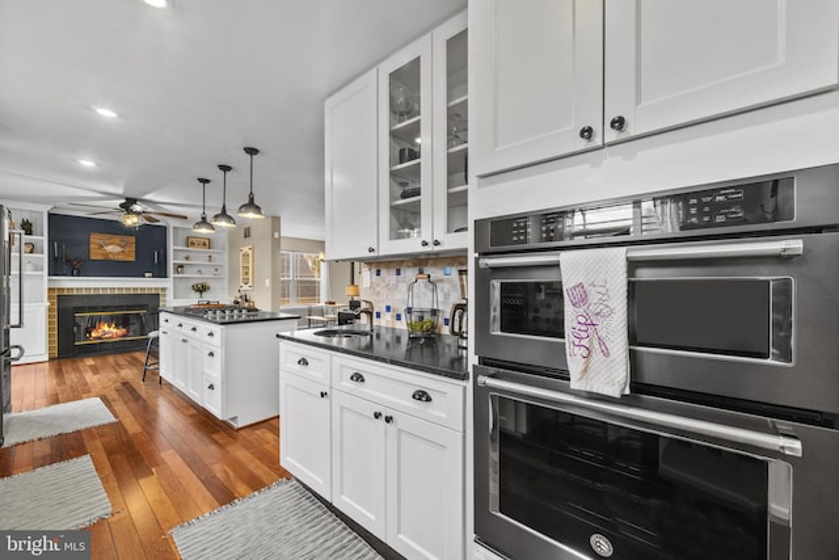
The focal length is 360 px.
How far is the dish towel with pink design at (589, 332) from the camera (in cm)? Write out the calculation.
Edge pixels: (593, 248), (596, 394)
True size ≈ 37.6 cm
Size in the image = √((596 - 593)² + (394 - 248)²) = 146 px
Distance from the camera = focal length · true size / size in the image = 360 · 37.6 / 146 = 92.7 cm
